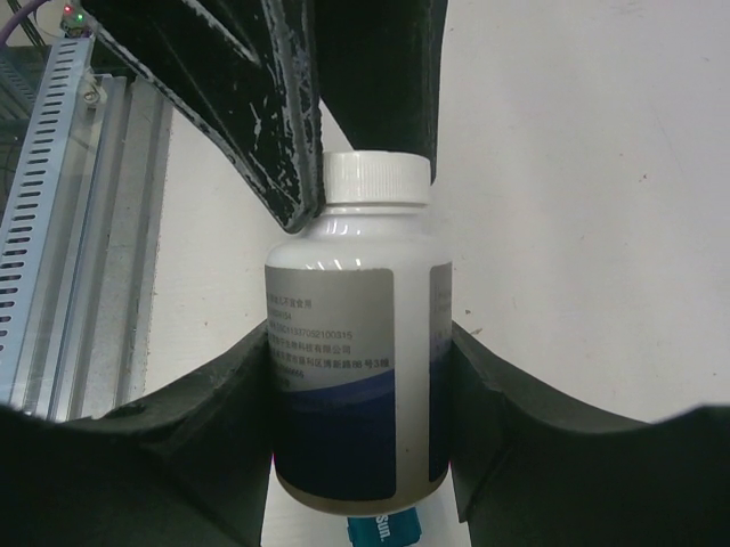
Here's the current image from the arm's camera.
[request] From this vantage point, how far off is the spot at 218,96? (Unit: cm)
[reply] 10.3
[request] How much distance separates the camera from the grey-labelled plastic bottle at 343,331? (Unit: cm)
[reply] 10.0
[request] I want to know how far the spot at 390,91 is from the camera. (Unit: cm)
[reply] 12.9
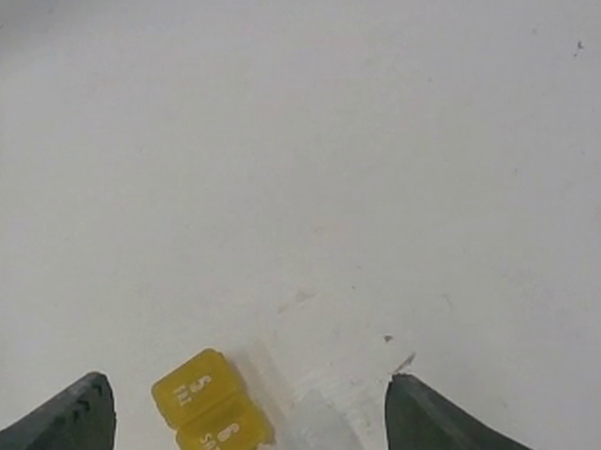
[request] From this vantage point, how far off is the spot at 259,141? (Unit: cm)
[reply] 43.9
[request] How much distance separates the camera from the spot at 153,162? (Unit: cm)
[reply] 45.0
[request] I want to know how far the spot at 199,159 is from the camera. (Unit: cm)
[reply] 44.3
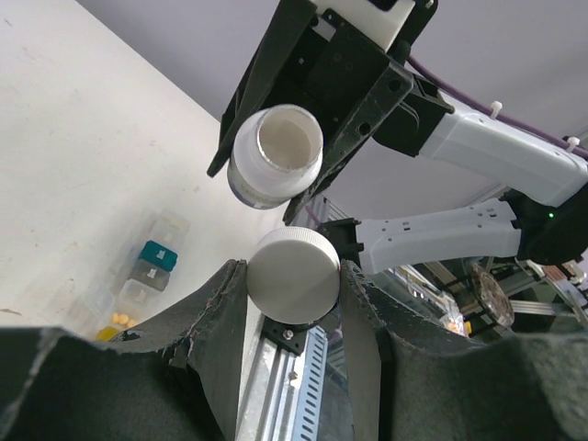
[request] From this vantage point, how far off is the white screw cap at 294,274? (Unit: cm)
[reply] 14.1
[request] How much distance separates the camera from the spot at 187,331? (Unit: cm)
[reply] 7.6
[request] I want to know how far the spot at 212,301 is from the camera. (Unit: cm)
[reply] 9.7
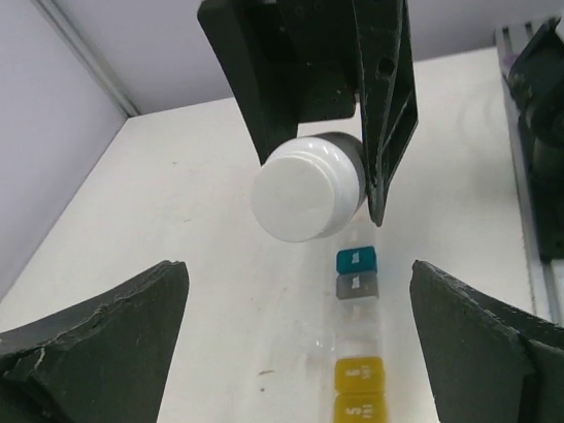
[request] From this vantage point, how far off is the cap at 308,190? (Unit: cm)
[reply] 17.1
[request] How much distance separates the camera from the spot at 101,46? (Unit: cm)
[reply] 78.8
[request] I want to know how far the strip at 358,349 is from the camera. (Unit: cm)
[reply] 36.3
